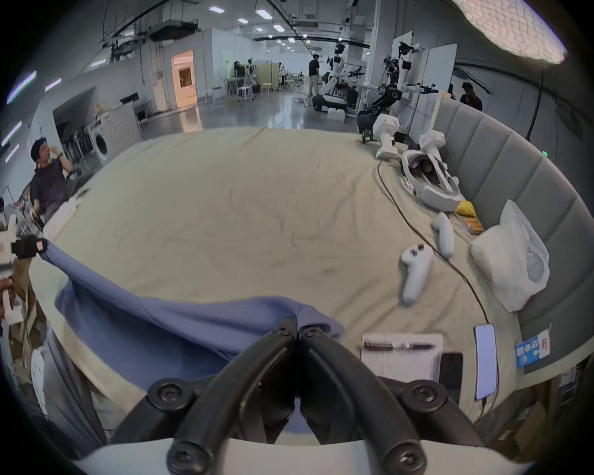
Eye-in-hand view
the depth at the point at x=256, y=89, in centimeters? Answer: 457.7
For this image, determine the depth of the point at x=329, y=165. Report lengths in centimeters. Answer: 56.2
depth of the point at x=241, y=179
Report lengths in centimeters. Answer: 48.5
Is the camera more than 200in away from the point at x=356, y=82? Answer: No
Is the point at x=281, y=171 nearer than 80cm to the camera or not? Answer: Yes
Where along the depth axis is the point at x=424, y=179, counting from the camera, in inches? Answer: 21.3
